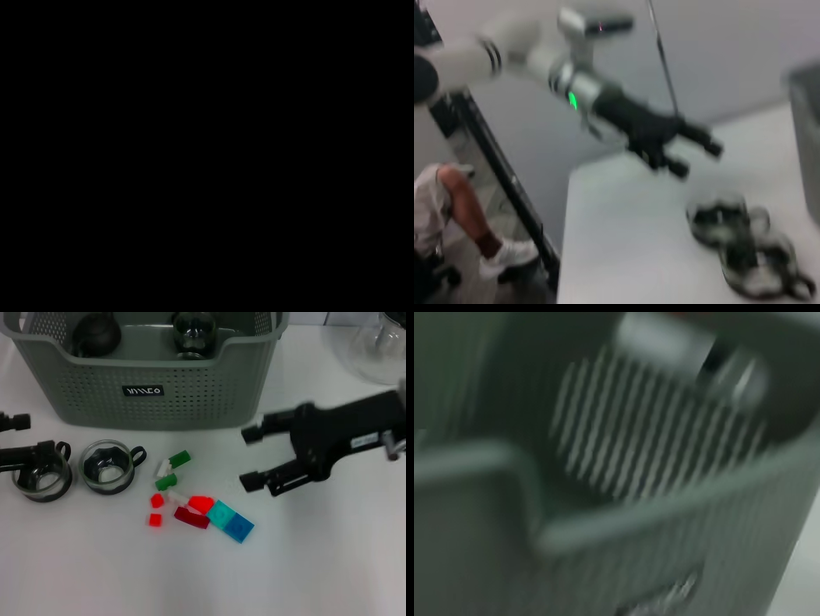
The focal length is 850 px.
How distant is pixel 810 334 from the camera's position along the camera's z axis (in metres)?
0.462

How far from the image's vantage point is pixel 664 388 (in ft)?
1.741

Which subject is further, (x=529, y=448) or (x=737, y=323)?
(x=529, y=448)

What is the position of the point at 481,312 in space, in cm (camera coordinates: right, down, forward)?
(-8.5, -9.5, 52.6)

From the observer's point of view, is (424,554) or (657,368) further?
(657,368)

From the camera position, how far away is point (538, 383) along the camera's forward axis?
573mm

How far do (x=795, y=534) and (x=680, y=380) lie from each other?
0.129 m

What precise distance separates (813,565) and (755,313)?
0.716 feet

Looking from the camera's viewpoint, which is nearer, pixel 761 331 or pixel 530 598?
pixel 530 598

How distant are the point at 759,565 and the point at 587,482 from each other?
0.191 metres

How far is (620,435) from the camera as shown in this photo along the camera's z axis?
55.6 centimetres

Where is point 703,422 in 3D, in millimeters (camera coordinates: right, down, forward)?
(53, -25, 520)

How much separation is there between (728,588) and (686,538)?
76 millimetres

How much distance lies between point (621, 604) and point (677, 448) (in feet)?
0.770

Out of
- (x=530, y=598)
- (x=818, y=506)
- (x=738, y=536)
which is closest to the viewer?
(x=530, y=598)

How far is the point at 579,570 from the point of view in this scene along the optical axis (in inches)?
10.86

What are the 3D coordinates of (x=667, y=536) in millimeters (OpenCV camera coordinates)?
(18, 26, 311)

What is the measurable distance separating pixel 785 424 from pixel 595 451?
139mm

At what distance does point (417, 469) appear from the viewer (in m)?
0.200

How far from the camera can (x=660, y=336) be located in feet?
2.437

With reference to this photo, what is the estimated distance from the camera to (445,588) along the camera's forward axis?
0.230 metres

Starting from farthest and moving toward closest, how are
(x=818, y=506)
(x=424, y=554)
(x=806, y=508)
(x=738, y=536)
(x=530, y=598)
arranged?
(x=818, y=506)
(x=806, y=508)
(x=738, y=536)
(x=530, y=598)
(x=424, y=554)

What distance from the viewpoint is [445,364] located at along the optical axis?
0.523 m
